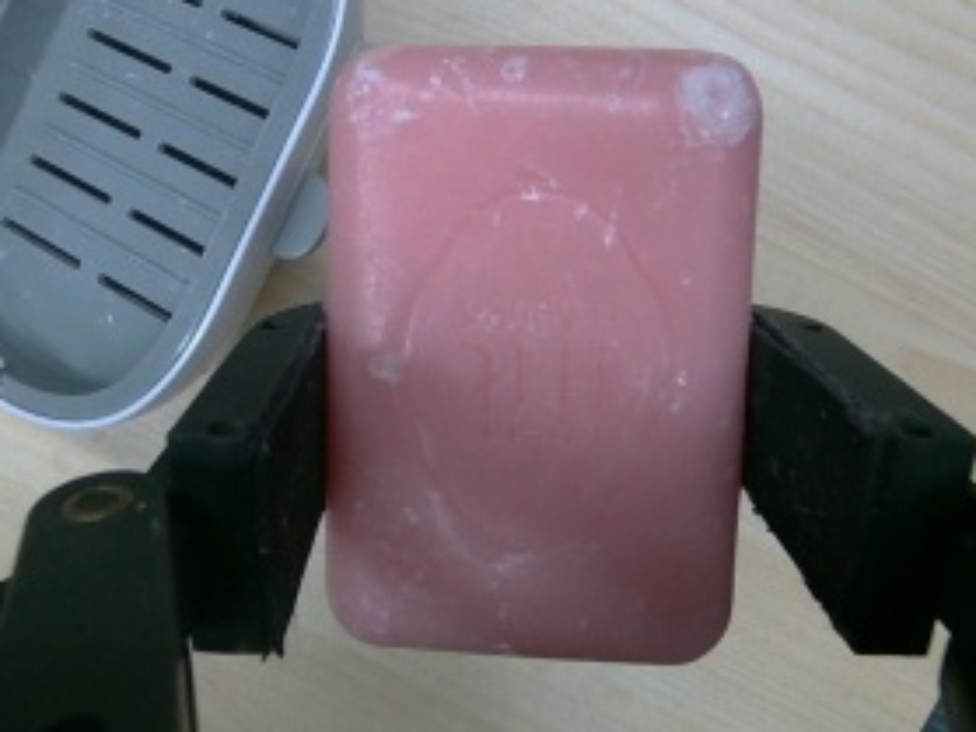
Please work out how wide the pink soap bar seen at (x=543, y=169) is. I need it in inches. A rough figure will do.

I'd put it at 2 in.

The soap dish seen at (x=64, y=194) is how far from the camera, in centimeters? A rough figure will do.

Close to 18 cm.

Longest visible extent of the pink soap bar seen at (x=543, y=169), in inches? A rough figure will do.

It's 3 in long.

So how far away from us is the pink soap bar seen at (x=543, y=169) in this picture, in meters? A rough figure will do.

The depth is 0.08 m.

